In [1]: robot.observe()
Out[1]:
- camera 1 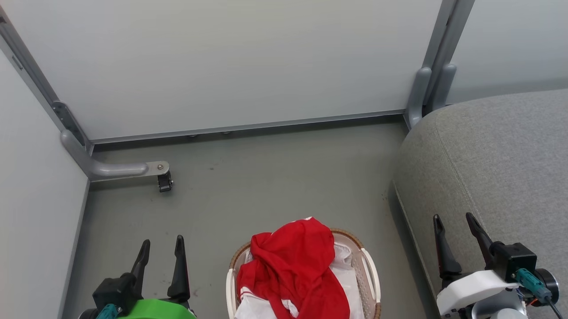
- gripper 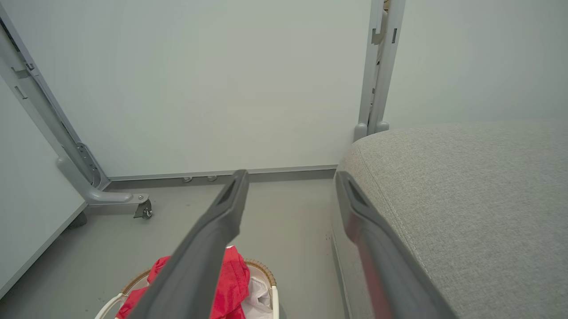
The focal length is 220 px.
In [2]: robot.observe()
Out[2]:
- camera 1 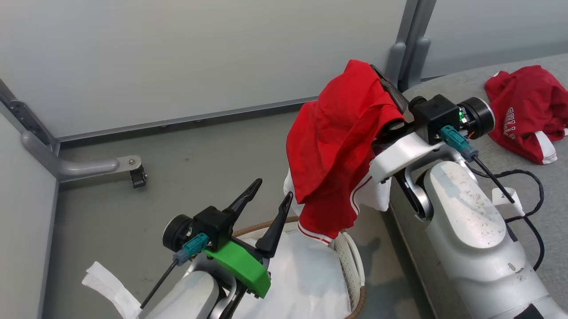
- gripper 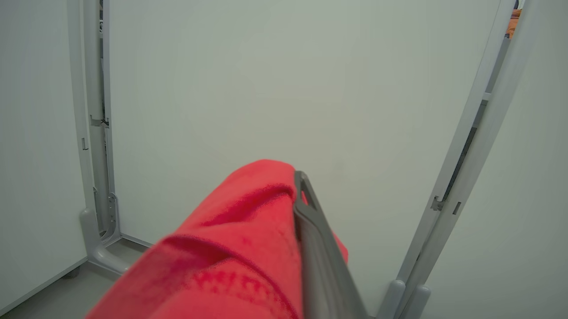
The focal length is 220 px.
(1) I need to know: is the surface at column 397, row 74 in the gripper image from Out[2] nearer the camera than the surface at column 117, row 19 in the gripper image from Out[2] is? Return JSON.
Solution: {"value": true}
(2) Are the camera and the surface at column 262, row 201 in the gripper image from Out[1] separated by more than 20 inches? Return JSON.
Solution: {"value": true}
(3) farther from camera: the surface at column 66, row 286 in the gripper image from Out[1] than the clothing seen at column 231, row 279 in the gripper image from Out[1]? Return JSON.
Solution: {"value": true}
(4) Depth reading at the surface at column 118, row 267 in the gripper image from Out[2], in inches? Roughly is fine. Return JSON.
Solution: {"value_in": 26}
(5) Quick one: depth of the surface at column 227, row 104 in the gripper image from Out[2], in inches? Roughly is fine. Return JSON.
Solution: {"value_in": 23}
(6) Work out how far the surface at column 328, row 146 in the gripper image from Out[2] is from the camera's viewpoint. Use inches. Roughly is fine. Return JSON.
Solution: {"value_in": 22}
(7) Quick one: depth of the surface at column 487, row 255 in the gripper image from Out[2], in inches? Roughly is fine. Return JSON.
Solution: {"value_in": 21}
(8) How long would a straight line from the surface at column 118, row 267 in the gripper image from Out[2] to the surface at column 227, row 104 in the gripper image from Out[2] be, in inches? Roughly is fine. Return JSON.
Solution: {"value_in": 24}
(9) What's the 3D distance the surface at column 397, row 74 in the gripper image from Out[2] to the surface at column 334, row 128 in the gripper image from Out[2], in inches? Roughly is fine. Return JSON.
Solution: {"value_in": 7}
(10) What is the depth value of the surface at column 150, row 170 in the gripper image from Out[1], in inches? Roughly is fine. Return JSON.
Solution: {"value_in": 33}
